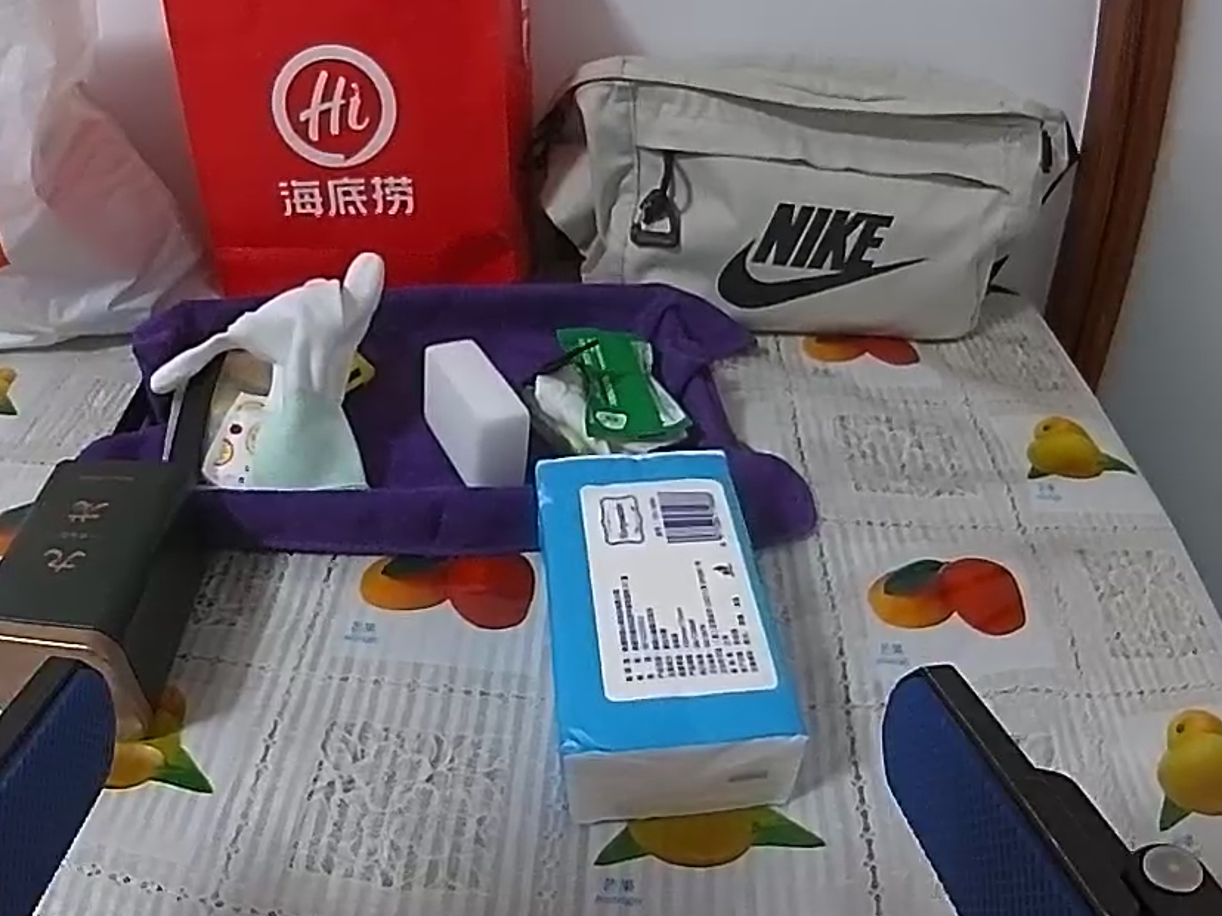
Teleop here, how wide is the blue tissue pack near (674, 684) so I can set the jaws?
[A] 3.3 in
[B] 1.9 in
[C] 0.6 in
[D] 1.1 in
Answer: [A] 3.3 in
